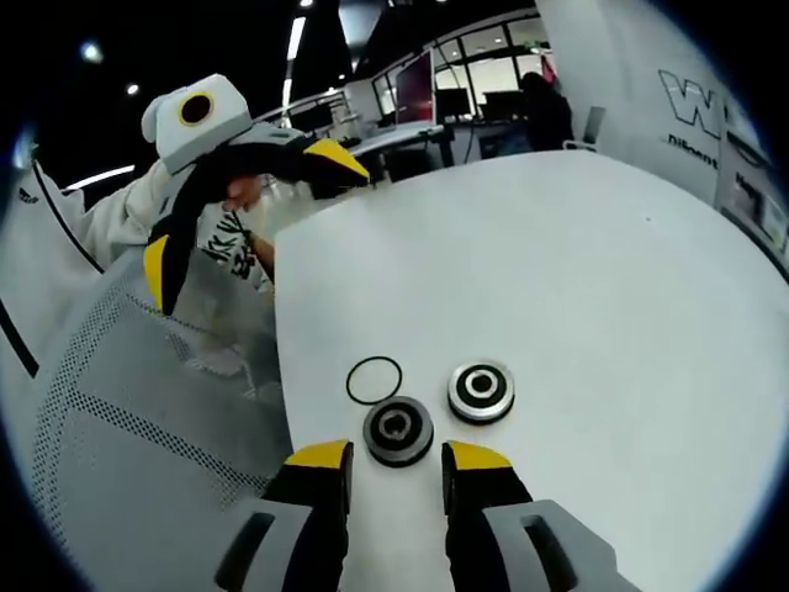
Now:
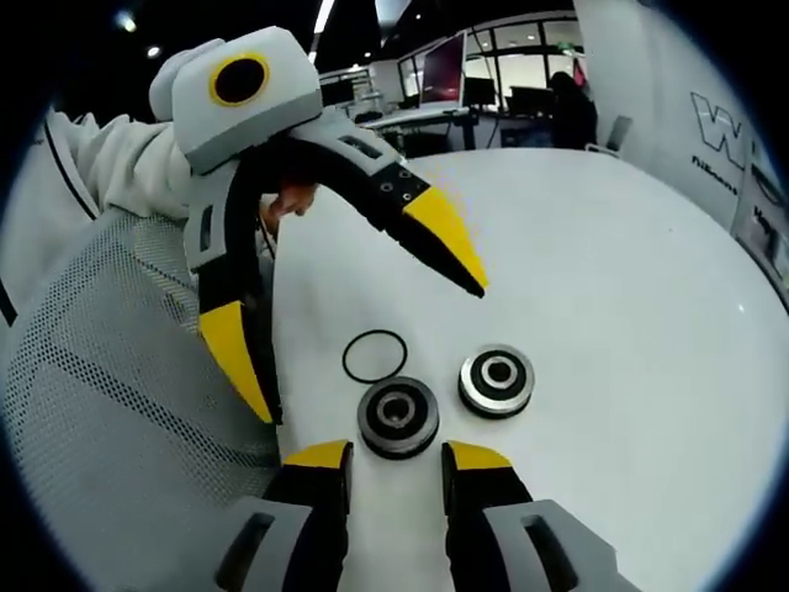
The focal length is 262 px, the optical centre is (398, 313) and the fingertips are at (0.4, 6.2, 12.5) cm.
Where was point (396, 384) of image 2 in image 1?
[394, 403]
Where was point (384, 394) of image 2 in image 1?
[384, 412]
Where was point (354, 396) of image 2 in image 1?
[358, 416]
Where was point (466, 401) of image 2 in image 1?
[455, 411]
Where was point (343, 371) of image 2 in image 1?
[347, 396]
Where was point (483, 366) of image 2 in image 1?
[467, 380]
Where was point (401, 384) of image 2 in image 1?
[398, 402]
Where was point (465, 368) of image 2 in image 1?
[452, 383]
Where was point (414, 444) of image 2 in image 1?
[413, 452]
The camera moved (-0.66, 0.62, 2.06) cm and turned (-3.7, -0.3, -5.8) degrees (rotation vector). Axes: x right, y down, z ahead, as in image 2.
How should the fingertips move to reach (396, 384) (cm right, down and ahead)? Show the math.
Same point in image 1: (394, 403)
Lens distortion: small
Corrected for the turn = (394, 403) rotated by (3.7, 0.3, 5.8) degrees = (387, 384)
Shift in x = 387 - 396 = -9 px, too small to triangulate
Depth by eye ~ 13.8 cm
Right of the camera = (x - centre x) * depth / focal length = (396 - 398) * 13.8 / 262 = -0.1 cm
Down from the camera = (y - centre y) * depth / focal length = (384 - 313) * 13.8 / 262 = 3.7 cm
Offset = (right, down, depth) - fingertips = (-0.1, 3.7, 13.8) - (0.4, 6.2, 12.5) = (-0.5, -2.5, 1.3) cm
If I closed now, would that point be between the fingertips? no
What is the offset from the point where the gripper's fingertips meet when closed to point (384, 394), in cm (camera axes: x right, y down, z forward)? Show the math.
Same point in image 1: (384, 412)
Lens distortion: small
Corrected for the turn = (384, 412) rotated by (3.7, 0.3, 5.8) degrees = (377, 391)
Shift in x = 377 - 384 = -7 px, too small to triangulate
Depth by eye ~ 13.4 cm
Right of the camera = (x - centre x) * depth / focal length = (384 - 398) * 13.4 / 262 = -0.7 cm
Down from the camera = (y - centre y) * depth / focal length = (394 - 313) * 13.4 / 262 = 4.1 cm
Offset = (right, down, depth) - fingertips = (-0.7, 4.1, 13.4) - (0.4, 6.2, 12.5) = (-1.1, -2.1, 0.9) cm
If I closed now, would that point be between the fingertips? no
